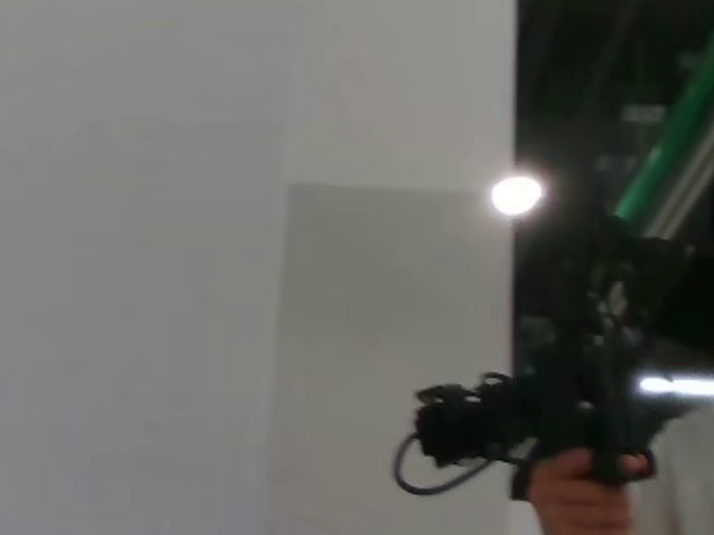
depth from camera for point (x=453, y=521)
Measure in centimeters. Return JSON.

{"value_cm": 178.0}

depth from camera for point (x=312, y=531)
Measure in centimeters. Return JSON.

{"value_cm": 175.6}

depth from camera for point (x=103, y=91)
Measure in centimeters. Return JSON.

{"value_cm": 101.7}

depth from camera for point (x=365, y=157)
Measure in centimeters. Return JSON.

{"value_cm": 203.3}

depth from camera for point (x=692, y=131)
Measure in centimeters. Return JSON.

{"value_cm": 368.8}

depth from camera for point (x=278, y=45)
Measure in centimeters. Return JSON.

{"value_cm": 106.9}

